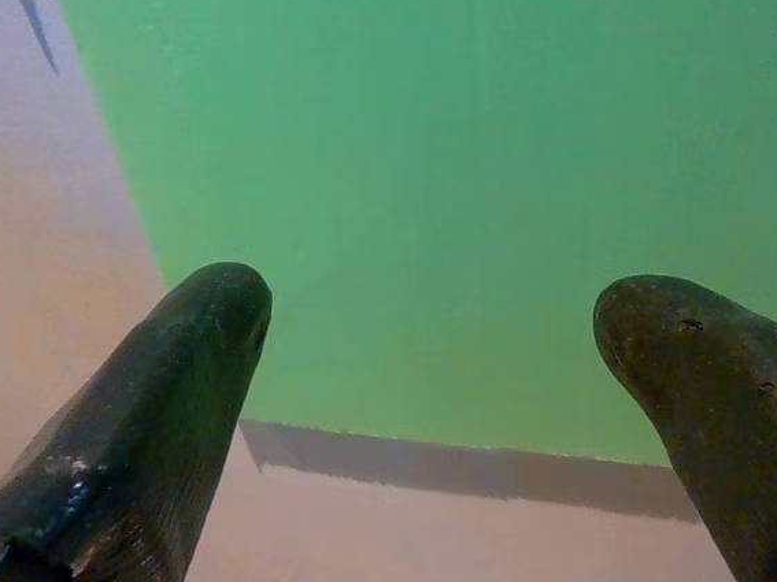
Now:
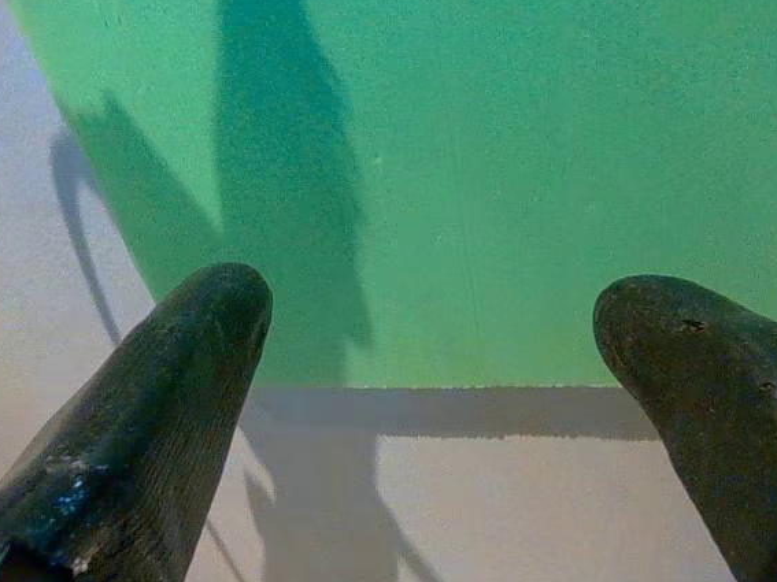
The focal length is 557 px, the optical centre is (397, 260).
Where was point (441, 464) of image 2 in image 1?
[448, 522]
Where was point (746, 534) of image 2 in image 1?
on the gripper
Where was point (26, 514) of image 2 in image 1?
on the gripper
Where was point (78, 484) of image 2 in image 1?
on the gripper
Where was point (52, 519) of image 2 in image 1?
on the gripper
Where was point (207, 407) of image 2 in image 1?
on the gripper
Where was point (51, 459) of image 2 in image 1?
on the gripper
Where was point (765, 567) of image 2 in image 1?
on the gripper
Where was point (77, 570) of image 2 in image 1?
on the gripper
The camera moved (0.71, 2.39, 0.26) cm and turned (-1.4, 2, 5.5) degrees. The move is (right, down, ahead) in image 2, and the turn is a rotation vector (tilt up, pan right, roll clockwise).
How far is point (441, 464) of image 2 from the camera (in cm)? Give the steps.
In image 1: (448, 522)
Lens distortion: small
With the camera's turn undone = (448, 522) rotated by (1.4, -2, -5.5) degrees = (452, 500)
Parallax in y = 500 - 464 = 36 px
Pixels from centre = 500 - 260 = 240 px
Depth = (focal length * move down - pixels from centre * move ahead) / parallax = (557 * 2.39 - 240 * 0.26) / 36 = (1331.23 - 62.4) / 36 = 1268.83 / 36 = 35.2 cm
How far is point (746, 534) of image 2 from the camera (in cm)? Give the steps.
In image 1: it moves with the camera, so can't triangulate
Estimated depth ≈ 7.0 cm
